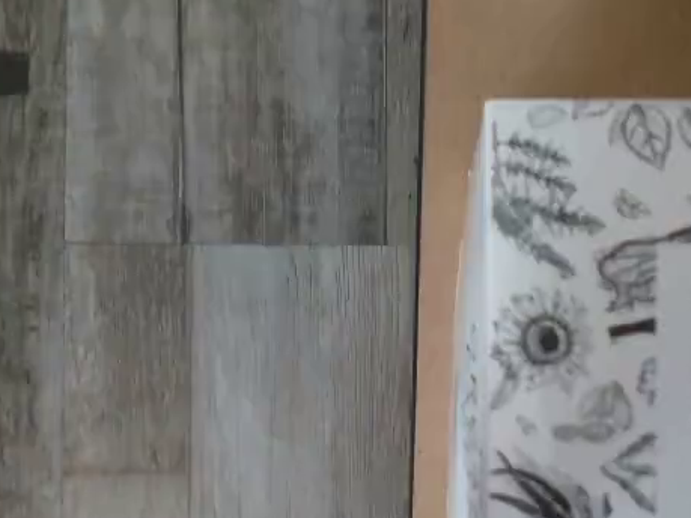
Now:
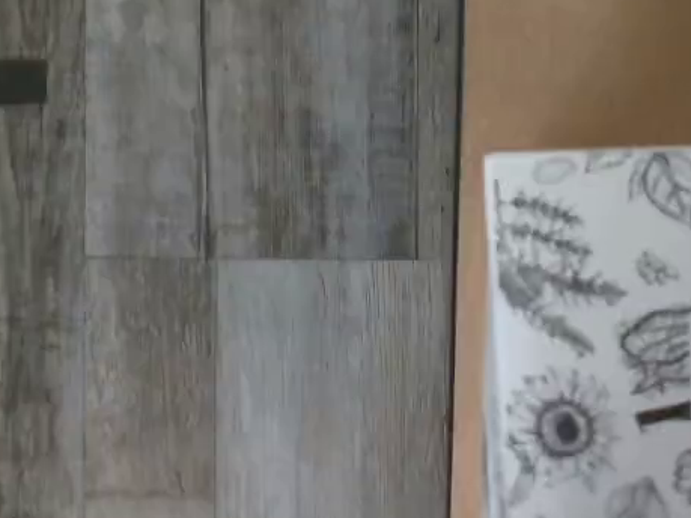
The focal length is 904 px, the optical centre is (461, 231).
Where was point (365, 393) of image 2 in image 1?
[335, 373]
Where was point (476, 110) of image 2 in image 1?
[438, 98]
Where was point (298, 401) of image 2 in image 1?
[271, 380]
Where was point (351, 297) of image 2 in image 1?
[322, 281]
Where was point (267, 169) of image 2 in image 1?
[241, 158]
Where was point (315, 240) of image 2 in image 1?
[287, 226]
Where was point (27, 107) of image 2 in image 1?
[10, 98]
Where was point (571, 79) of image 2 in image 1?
[527, 68]
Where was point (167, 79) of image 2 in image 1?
[146, 71]
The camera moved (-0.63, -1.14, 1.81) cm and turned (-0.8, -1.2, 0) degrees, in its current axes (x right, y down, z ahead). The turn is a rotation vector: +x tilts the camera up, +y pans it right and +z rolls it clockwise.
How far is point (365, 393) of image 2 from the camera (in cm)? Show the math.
Match in image 1: (335, 373)
Lens distortion: small
With the camera's turn undone = (335, 373) rotated by (0.8, 1.2, 0) degrees = (354, 360)
Disparity in y = 360 − 393 = -33 px
Pixels from centre = 360 − 231 = 129 px
Depth = (focal length × move down − pixels from centre × move ahead) ÷ disparity = (904 × (-1.14) − 129 × 1.81) ÷ (-33) = (-1030.56 − 233.49) ÷ (-33) = -1264.05 ÷ (-33) = 38.3 cm
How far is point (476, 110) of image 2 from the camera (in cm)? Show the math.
Match in image 1: (438, 98)
Lens distortion: small
With the camera's turn undone = (438, 98) rotated by (0.8, 1.2, 0) degrees = (457, 85)
Disparity in y = 85 − 110 = -25 px
Pixels from centre = 85 − 231 = -146 px
Depth = (focal length × move down − pixels from centre × move ahead) ÷ disparity = (904 × (-1.14) − (-146) × 1.81) ÷ (-25) = (-1030.56 − (-264.26)) ÷ (-25) = -766.3 ÷ (-25) = 30.7 cm
